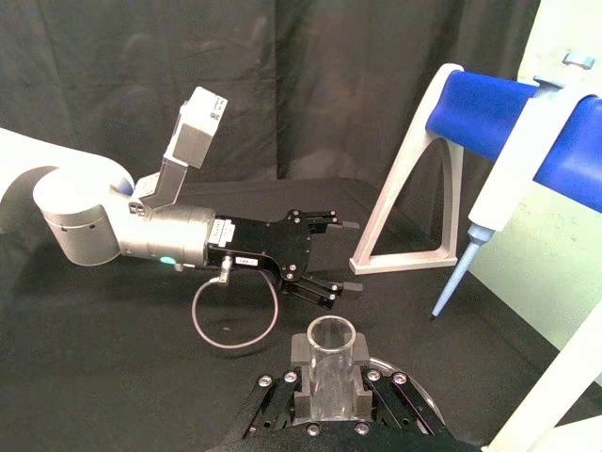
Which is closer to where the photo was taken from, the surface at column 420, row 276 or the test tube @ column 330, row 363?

Closer: the test tube @ column 330, row 363

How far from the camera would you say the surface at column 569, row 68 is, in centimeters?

Roughly 26.0 cm.

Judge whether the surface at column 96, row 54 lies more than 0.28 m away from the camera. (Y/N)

Y

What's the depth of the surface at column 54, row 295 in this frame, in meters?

I'd say 0.435 m.

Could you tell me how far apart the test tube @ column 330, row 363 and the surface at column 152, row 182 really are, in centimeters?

~23.2 cm

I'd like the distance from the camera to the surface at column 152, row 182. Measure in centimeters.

30.6 cm.

